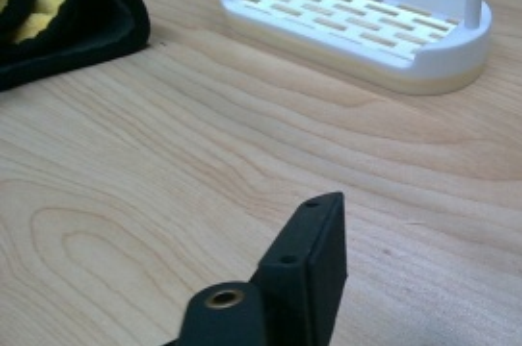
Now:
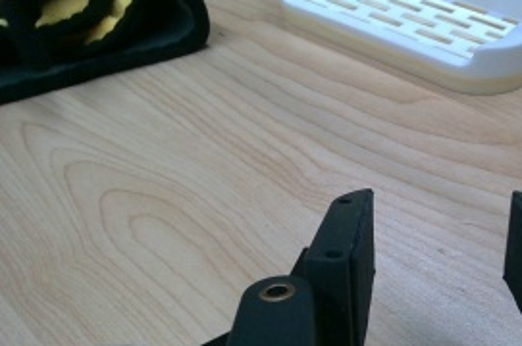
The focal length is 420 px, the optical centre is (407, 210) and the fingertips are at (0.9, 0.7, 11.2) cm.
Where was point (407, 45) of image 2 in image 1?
[351, 48]
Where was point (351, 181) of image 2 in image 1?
[296, 187]
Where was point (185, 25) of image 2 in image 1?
[124, 25]
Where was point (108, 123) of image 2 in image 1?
[40, 139]
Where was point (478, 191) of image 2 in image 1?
[423, 190]
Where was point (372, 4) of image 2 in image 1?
[317, 10]
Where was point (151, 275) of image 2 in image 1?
[86, 294]
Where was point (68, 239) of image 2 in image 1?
out of view
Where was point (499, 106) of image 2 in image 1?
[444, 106]
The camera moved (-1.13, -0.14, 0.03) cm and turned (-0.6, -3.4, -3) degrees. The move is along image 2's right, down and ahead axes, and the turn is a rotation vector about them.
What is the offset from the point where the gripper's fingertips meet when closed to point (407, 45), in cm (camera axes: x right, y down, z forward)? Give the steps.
In image 1: (351, 48)
Lens distortion: small
Corrected for the turn = (351, 48) rotated by (0.6, 3.4, 3) degrees = (385, 42)
Parallax in x = 385 - 407 = -22 px
Pixels from centre = 385 - 407 = -22 px
Depth = (focal length * move right - pixels from centre * move ahead) / parallax = (420 * (-1.13) - (-22) * 0.03) / (-22) = (-474.6 - (-0.66)) / (-22) = -473.94 / (-22) = 21.5 cm
Right of the camera = (x - centre x) * depth / focal length = (407 - 407) * 21.5 / 420 = 0.0 cm
Down from the camera = (y - centre y) * depth / focal length = (45 - 210) * 21.5 / 420 = -8.4 cm
Offset = (right, down, depth) - fingertips = (0.0, -8.4, 21.5) - (0.9, 0.7, 11.2) = (-0.9, -9.1, 10.3) cm
Would the fingertips close on that exact spot? no
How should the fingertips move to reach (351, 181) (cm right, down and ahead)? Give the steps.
In image 1: (296, 187)
Lens distortion: small
Corrected for the turn = (296, 187) rotated by (0.6, 3.4, 3) degrees = (324, 178)
Parallax in x = 324 - 351 = -27 px
Pixels from centre = 324 - 407 = -83 px
Depth = (focal length * move right - pixels from centre * move ahead) / parallax = (420 * (-1.13) - (-83) * 0.03) / (-27) = (-474.6 - (-2.49)) / (-27) = -472.11 / (-27) = 17.5 cm
Right of the camera = (x - centre x) * depth / focal length = (351 - 407) * 17.5 / 420 = -2.3 cm
Down from the camera = (y - centre y) * depth / focal length = (181 - 210) * 17.5 / 420 = -1.2 cm
Offset = (right, down, depth) - fingertips = (-2.3, -1.2, 17.5) - (0.9, 0.7, 11.2) = (-3.2, -1.9, 6.3) cm
Would the fingertips close on that exact spot? no
